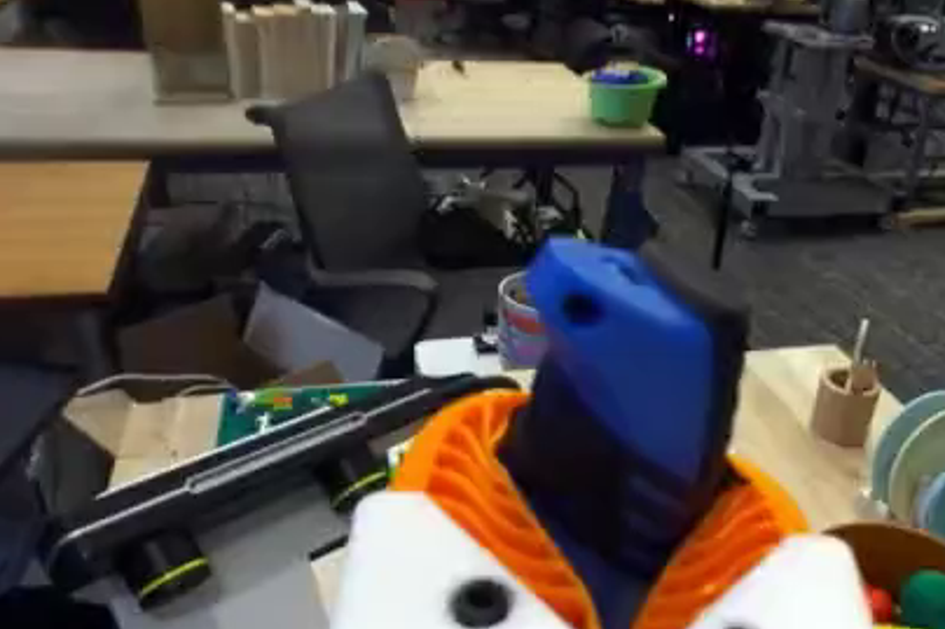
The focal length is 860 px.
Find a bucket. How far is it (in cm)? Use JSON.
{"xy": [621, 104], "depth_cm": 225.8}
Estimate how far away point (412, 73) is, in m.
2.30
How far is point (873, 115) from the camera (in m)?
4.65
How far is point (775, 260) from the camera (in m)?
3.89
